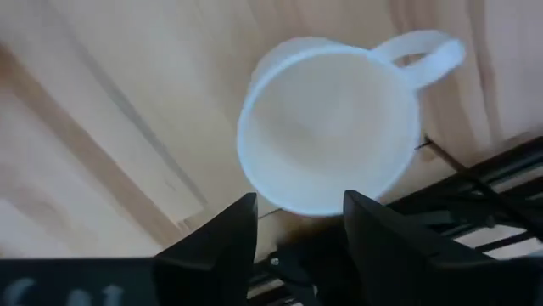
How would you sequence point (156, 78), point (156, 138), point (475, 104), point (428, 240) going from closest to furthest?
1. point (428, 240)
2. point (156, 78)
3. point (156, 138)
4. point (475, 104)

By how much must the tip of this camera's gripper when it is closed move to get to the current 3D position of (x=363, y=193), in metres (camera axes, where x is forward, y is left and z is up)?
(0.040, -0.038, -0.001)

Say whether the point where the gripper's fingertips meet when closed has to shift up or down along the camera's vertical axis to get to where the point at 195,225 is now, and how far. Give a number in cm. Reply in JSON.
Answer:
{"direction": "down", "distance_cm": 6.3}

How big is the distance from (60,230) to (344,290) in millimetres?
322

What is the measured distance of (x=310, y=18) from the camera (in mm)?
207

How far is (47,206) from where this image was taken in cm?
29.7

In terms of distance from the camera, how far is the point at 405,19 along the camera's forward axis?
233 mm

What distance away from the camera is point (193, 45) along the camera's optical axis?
199 millimetres

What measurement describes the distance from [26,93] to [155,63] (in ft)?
0.462

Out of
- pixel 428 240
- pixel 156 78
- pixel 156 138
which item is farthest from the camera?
pixel 156 138

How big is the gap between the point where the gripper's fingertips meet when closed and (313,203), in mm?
43

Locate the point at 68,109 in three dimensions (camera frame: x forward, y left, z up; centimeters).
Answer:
(25.1, 19.0, 4.3)

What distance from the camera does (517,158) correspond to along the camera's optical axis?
0.967 feet

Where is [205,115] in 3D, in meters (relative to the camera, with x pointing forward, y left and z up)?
(0.221, 0.055, 0.033)

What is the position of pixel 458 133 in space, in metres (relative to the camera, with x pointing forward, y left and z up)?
(0.287, -0.194, 0.024)

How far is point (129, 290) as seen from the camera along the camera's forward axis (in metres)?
0.036

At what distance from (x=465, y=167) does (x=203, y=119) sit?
0.289m

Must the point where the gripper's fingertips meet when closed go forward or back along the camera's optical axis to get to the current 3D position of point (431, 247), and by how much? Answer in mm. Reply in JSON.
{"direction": "back", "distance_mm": 47}

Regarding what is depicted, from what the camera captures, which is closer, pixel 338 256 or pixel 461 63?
pixel 461 63

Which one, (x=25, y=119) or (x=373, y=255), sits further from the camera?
(x=25, y=119)

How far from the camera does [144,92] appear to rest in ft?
0.687

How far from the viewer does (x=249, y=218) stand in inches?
3.30

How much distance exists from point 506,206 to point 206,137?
1.061 feet

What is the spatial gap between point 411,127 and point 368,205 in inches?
2.47

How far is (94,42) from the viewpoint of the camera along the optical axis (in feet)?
0.643

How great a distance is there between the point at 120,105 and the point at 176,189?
0.333ft

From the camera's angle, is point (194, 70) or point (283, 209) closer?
point (194, 70)
